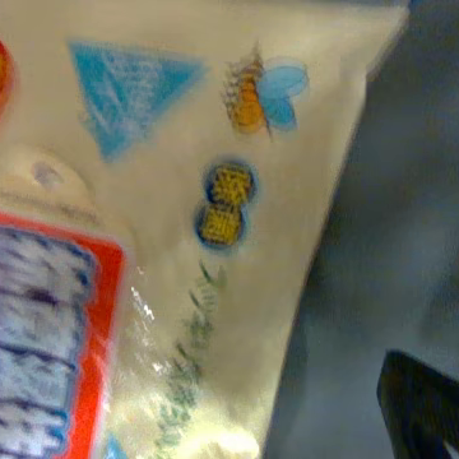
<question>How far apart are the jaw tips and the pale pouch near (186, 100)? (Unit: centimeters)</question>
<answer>6.9</answer>
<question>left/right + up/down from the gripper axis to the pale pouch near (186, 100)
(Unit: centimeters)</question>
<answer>right: 0.3, up: 5.5</answer>
